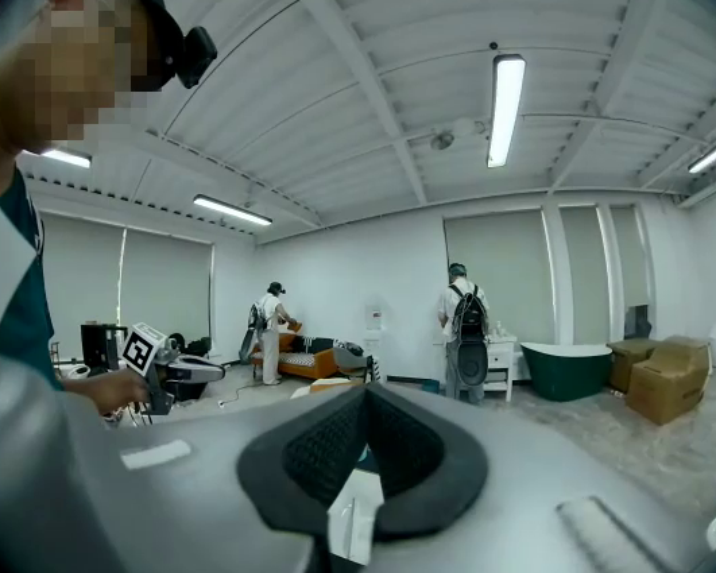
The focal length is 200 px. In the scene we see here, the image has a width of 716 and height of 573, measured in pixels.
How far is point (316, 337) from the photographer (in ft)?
12.399

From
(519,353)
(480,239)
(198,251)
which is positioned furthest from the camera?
(198,251)

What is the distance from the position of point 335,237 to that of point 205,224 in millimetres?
2761

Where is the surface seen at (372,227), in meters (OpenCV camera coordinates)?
(0.267, -1.083, 3.625)

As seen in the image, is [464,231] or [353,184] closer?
[353,184]

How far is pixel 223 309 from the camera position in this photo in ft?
12.890

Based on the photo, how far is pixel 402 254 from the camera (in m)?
3.367

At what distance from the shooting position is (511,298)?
2.627 meters

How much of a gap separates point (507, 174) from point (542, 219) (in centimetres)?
99.4

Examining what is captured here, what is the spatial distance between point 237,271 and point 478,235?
4879 millimetres

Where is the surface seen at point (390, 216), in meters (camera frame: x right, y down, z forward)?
(0.573, -1.253, 3.497)

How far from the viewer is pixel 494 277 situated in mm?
2773

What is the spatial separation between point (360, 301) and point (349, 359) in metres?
1.264

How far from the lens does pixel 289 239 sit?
4.451 metres

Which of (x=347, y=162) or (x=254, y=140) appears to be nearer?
(x=254, y=140)

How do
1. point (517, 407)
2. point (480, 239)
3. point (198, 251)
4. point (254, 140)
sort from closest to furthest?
1. point (254, 140)
2. point (517, 407)
3. point (480, 239)
4. point (198, 251)

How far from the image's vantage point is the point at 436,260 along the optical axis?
3134 mm

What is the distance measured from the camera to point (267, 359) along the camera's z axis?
3233 millimetres

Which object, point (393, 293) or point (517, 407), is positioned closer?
point (517, 407)

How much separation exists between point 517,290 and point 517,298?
0.403 ft

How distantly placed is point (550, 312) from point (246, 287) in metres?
5.881

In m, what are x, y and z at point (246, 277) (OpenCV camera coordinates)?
(-2.622, -0.216, 4.466)

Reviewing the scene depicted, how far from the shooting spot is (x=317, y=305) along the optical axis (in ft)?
12.947
